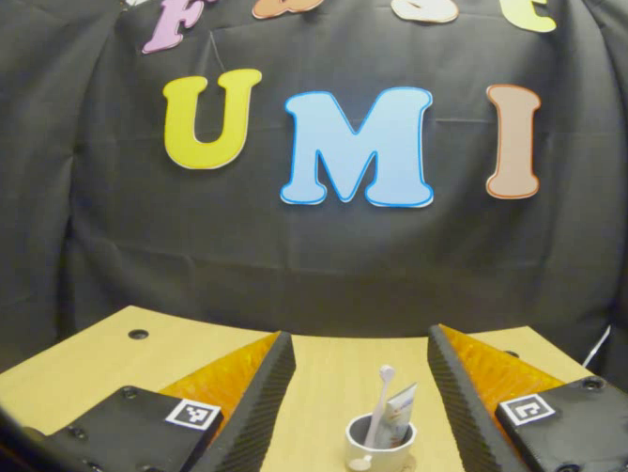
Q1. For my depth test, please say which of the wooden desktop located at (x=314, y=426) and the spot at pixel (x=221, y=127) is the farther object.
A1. The spot at pixel (x=221, y=127) is more distant.

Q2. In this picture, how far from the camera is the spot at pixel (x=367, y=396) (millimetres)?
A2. 382 mm, roughly.

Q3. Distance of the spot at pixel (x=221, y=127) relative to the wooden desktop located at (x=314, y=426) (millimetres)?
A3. That's roughly 626 mm.

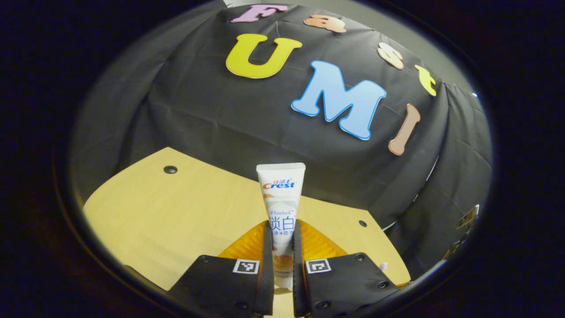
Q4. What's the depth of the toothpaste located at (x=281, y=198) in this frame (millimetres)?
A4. That's 92 mm.

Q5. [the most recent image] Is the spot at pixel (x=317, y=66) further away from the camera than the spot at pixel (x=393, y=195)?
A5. no

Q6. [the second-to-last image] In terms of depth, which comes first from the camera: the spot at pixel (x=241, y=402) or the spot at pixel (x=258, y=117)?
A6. the spot at pixel (x=241, y=402)

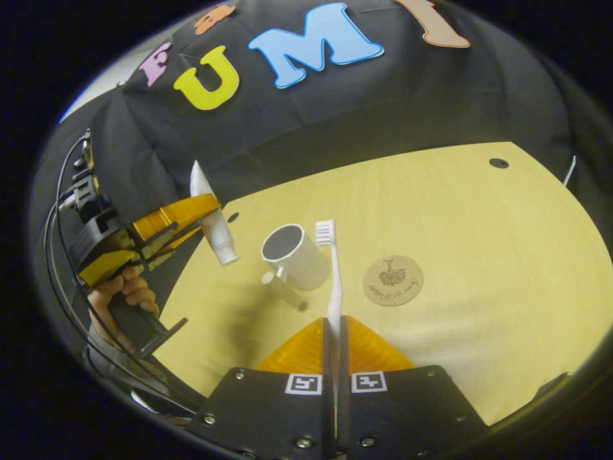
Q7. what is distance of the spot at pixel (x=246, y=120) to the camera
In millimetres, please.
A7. It's about 627 mm away.

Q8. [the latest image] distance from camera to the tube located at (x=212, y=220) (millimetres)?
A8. It's about 227 mm away.

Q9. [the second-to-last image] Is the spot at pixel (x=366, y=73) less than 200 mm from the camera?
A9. no

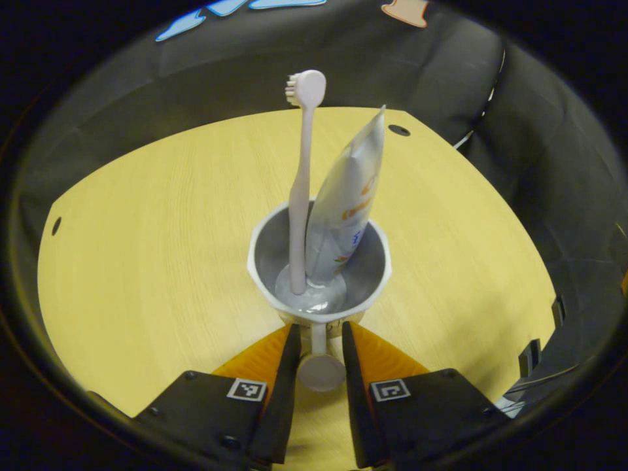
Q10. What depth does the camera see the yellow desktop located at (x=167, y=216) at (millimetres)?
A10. That's 239 mm.

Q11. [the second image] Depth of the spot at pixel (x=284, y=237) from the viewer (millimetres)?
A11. It's about 108 mm away.

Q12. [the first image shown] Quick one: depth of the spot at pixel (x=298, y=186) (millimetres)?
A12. About 567 mm from the camera.

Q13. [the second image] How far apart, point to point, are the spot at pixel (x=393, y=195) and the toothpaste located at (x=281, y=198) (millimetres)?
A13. My estimate is 720 mm.

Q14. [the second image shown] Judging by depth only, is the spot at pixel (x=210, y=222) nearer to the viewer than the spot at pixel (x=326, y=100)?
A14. yes

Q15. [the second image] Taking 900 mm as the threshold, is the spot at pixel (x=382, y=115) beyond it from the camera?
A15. no

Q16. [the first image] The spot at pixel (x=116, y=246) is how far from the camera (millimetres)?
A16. About 687 mm from the camera.

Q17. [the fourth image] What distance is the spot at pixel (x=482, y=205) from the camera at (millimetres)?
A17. Roughly 292 mm from the viewpoint.

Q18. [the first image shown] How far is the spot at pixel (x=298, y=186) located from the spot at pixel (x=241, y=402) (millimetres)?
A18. approx 513 mm

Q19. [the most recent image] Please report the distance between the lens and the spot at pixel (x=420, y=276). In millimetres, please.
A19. Estimated at 219 mm.

